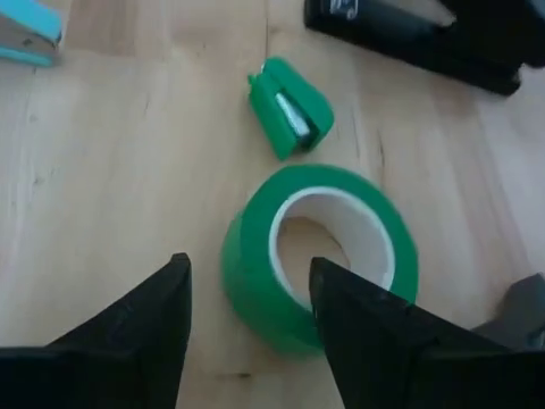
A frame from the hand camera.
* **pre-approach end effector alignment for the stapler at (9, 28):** left 3 in / up 3 in
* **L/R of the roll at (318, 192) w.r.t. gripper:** right
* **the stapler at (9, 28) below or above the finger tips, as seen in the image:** above
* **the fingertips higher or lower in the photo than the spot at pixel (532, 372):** higher
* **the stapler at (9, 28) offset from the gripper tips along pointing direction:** 2 in
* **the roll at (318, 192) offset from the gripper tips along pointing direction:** 1 in
